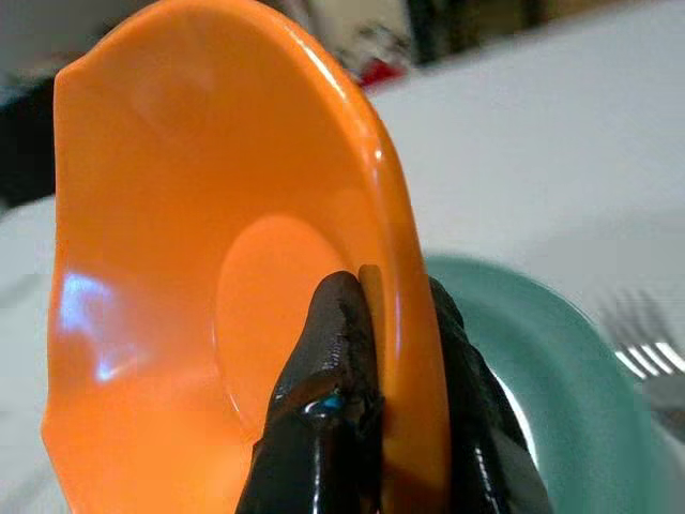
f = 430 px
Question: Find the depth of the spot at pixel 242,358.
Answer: 16.5 centimetres

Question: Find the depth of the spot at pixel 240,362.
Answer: 16.6 centimetres

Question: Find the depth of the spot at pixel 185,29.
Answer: 9.4 centimetres

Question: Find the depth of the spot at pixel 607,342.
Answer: 18.9 centimetres

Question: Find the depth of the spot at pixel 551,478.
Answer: 16.5 centimetres

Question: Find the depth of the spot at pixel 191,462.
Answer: 16.8 centimetres

